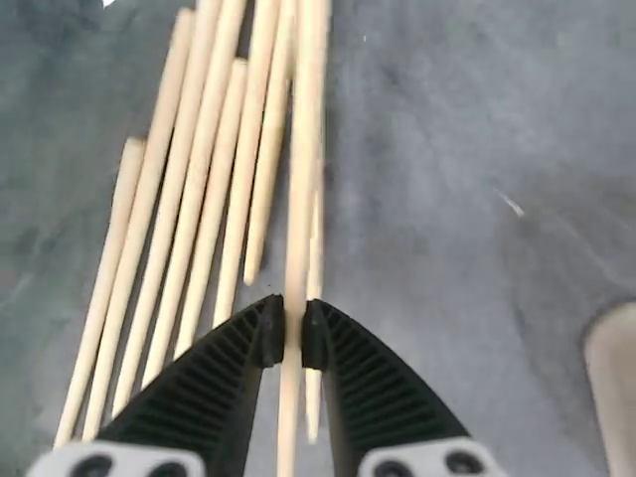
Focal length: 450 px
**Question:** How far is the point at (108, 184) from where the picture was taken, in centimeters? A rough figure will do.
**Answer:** 13 centimeters.

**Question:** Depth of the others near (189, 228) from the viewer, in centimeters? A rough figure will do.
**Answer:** 14 centimeters.

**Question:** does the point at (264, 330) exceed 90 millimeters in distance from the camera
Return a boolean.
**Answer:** True

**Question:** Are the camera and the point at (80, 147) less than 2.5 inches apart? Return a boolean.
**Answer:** False

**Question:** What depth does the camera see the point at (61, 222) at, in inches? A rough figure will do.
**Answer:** 6 inches.

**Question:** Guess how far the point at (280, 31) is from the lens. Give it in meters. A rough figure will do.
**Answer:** 0.11 meters.

